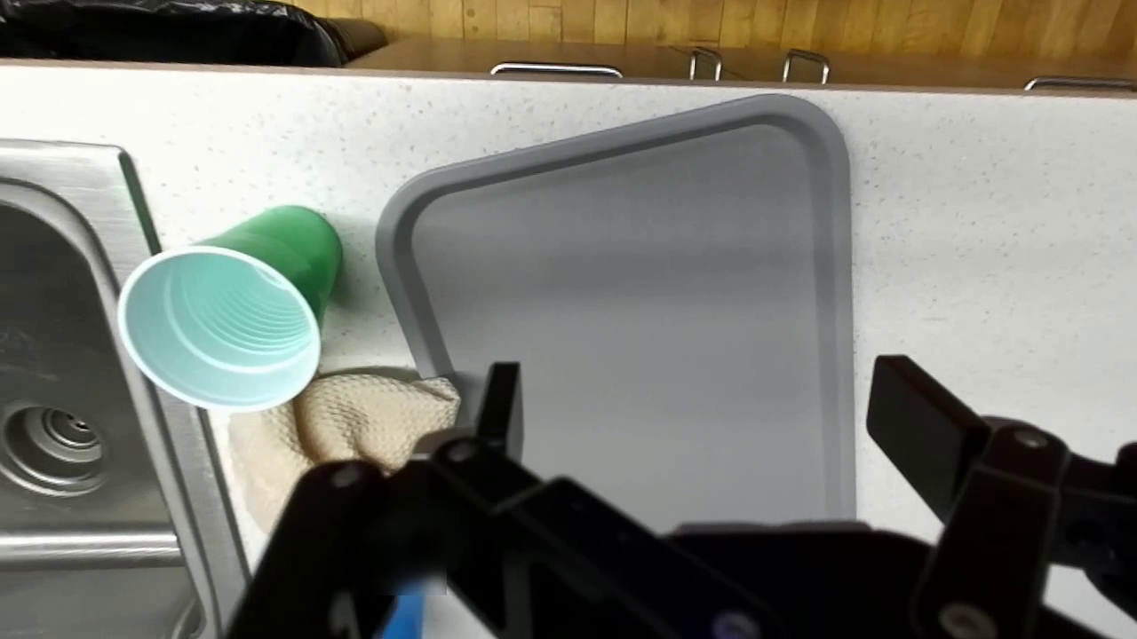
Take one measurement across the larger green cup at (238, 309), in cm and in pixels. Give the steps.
Real size: about 9.3 cm
Opposite edges: (210, 238), (277, 405)
Apparent size = sqrt((277 - 210)^2 + (405 - 238)^2) = 180 px
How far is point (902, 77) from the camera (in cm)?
110.8
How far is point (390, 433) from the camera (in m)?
0.434
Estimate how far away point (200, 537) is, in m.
0.523
